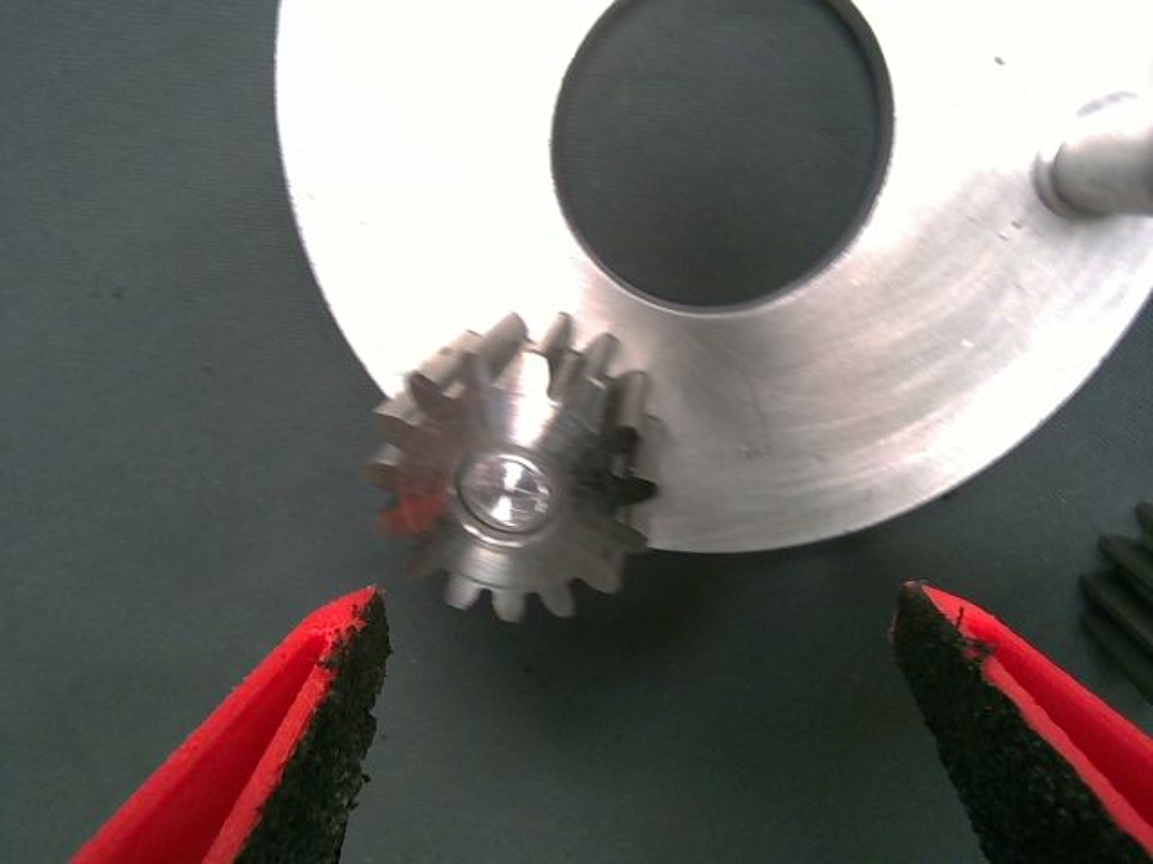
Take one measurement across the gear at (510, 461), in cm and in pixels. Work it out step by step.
Actual size: about 4.7 cm
Opposite edges: (501, 322), (522, 616)
Size in pixels = sqrt((522 - 501)^2 + (616 - 322)^2) = 295 px
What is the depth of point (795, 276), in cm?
11.3
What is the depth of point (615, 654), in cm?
14.4
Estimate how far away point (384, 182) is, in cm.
11.0
